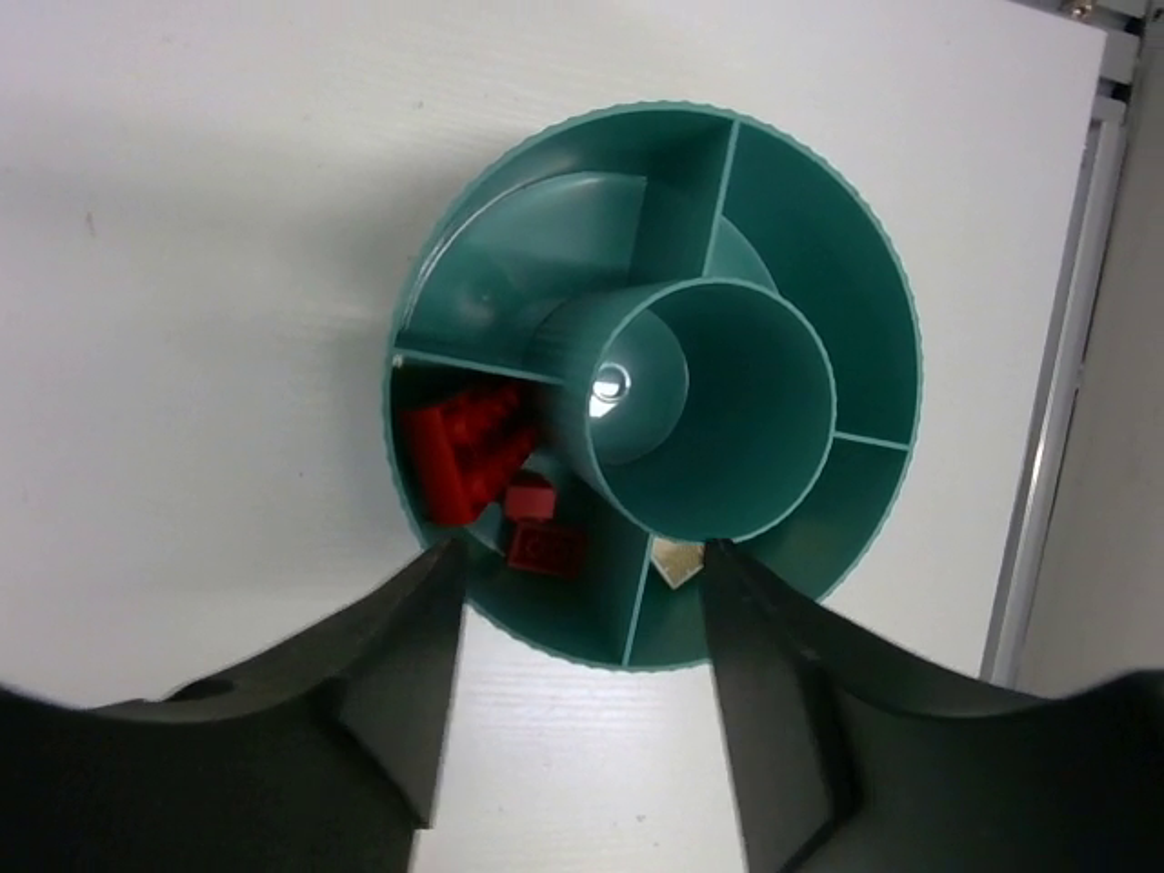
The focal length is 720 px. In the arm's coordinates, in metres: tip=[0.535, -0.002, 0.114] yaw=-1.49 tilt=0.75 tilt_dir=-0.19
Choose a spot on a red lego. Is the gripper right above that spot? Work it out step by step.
Red lego: pixel (470, 441)
Going straight down, the gripper lands at: (524, 480)
Error right in the picture ≈ -0.019 m
Error up in the picture ≈ 0.018 m
Picture right, in the arm's axes = (cos(yaw), sin(yaw)) = (cos(-1.49), sin(-1.49)) = (0.081, -0.997)
Picture up, in the arm's axes = (-sin(yaw), cos(yaw)) = (0.997, 0.081)
Move = error right × picture right + error up × picture up = -0.019 × (0.081, -0.997) + 0.018 × (0.997, 0.081) = (0.016, 0.020) m
New position = tip + move = (0.535, -0.002) + (0.016, 0.020) = (0.551, 0.018) m
Length of the move = √(0.016² + 0.020²) = 0.026 m
Lined up (within 0.02 m)? 0.026 ≥ 0.02, so no
